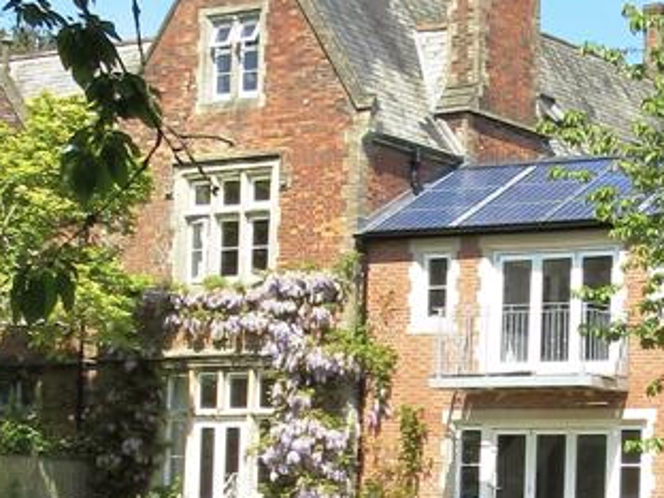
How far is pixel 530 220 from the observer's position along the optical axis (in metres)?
36.1

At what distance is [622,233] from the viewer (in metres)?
21.7

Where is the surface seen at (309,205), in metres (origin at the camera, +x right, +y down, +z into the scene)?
(-0.39, -0.76, 39.26)

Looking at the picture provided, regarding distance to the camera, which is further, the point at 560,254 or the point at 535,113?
the point at 535,113

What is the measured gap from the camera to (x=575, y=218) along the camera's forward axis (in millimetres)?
35605

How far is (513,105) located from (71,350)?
369 inches

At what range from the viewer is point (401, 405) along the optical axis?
37.8m

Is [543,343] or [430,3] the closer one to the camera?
[543,343]

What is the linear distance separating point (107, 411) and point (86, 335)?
4.95ft

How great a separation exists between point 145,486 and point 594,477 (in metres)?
8.52

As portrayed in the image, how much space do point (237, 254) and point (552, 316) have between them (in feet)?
22.0

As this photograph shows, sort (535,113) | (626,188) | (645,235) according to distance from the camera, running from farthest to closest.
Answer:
(535,113)
(626,188)
(645,235)

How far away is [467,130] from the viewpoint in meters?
40.6

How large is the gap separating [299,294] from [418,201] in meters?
2.68

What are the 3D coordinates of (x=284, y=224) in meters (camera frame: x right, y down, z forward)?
(-0.84, -0.43, 39.58)

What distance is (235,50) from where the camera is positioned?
40.9 metres

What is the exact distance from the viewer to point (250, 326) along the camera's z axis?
38493mm

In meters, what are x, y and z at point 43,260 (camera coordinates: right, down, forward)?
(-0.89, 0.04, 6.97)

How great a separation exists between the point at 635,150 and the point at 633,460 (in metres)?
14.1

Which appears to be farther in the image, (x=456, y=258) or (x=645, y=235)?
(x=456, y=258)

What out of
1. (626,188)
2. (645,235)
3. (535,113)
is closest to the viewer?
(645,235)

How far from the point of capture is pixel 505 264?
3684 cm

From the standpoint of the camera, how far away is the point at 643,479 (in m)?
35.2
